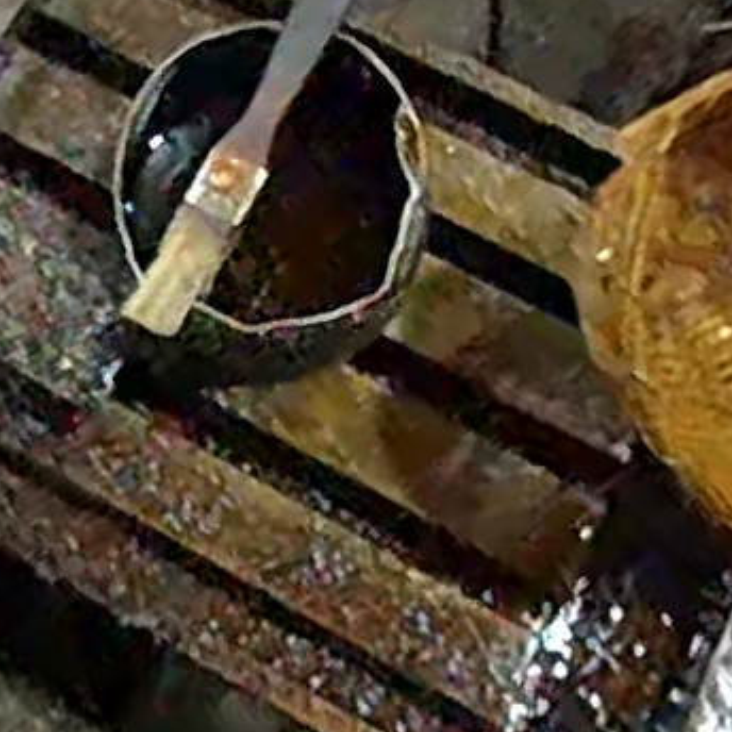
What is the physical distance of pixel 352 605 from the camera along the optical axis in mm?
479

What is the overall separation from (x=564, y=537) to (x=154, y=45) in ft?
0.766

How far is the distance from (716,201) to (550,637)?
15.3 centimetres

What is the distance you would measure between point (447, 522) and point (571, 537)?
0.135 ft

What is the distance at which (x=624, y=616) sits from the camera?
48.2 cm

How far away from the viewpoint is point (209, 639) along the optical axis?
1.543 feet

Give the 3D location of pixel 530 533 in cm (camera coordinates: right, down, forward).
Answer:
(5.5, 5.6, 48.7)

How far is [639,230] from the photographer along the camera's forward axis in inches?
18.32

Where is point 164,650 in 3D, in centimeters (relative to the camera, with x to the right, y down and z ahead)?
(-6.6, 9.2, 46.5)

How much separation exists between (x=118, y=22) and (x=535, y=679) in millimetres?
279

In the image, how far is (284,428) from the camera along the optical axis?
48.6 centimetres

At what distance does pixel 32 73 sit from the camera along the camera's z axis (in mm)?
516

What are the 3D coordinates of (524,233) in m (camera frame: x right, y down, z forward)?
(0.056, -0.047, 0.500)

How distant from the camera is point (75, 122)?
510 mm

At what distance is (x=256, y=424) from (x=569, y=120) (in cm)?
16.0

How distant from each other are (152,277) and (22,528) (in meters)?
0.108

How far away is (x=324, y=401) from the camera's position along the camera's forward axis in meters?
0.489

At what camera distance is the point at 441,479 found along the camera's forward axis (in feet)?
1.606
